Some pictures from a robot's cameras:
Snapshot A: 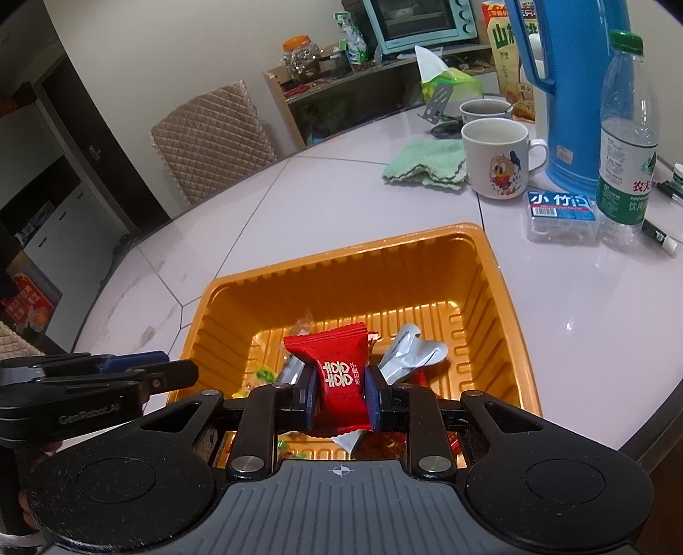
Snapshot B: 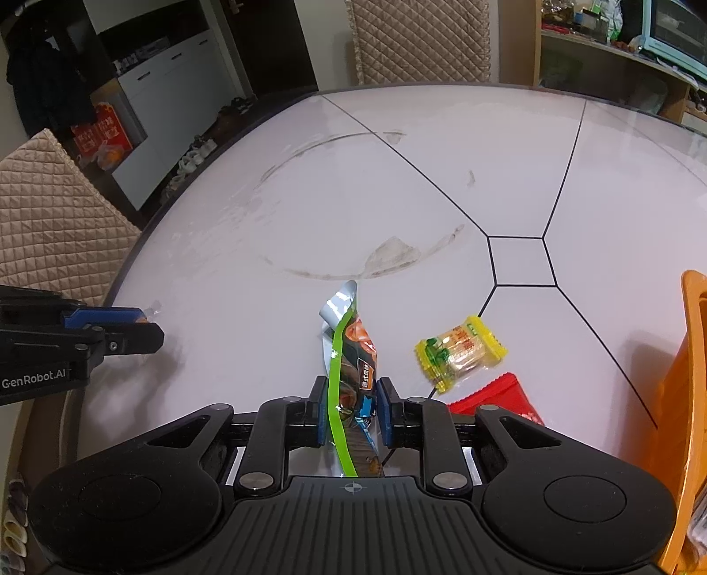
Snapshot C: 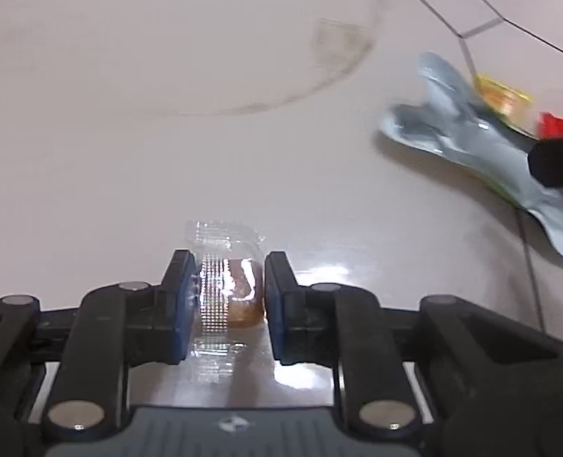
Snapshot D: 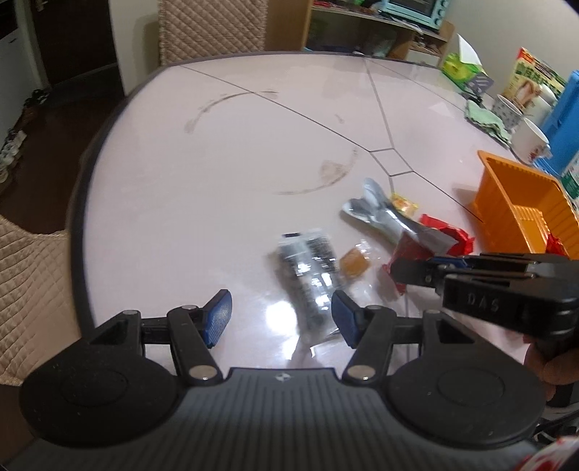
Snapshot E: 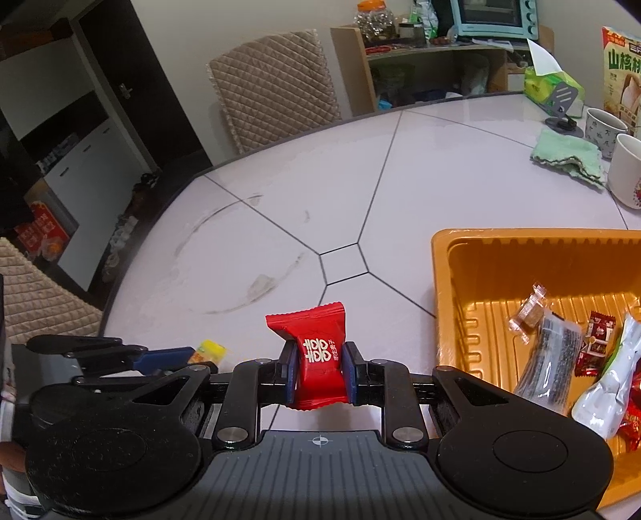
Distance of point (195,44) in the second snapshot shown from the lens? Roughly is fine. Somewhere near 69 in.
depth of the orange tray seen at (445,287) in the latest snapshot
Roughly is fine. 8 in from the camera.
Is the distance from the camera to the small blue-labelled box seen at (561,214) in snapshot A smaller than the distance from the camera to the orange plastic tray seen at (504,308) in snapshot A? no
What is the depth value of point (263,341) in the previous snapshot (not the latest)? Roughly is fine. Estimated at 7 in.
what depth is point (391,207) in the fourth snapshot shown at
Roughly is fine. Maybe 9 in.
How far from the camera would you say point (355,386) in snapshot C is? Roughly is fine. Close to 3 in.
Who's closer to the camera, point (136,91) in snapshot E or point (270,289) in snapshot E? It looks like point (270,289) in snapshot E is nearer.
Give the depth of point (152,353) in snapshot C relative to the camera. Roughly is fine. It's roughly 4 in from the lens.
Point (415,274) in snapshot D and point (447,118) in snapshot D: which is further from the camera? Point (447,118) in snapshot D is further away.
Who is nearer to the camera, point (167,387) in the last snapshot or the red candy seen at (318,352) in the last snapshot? The nearer one is point (167,387) in the last snapshot.
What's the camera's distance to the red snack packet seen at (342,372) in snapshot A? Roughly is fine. Maybe 5 in.
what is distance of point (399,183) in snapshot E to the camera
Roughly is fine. Approximately 15 in.
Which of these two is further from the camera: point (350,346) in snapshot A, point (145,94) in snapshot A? That would be point (145,94) in snapshot A.
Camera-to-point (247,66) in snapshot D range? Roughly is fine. Its depth is about 17 in.
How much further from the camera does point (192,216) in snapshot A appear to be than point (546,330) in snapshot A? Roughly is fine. 16 in.
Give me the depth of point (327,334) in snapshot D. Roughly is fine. It's roughly 7 in from the lens.
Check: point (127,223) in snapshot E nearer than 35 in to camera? no
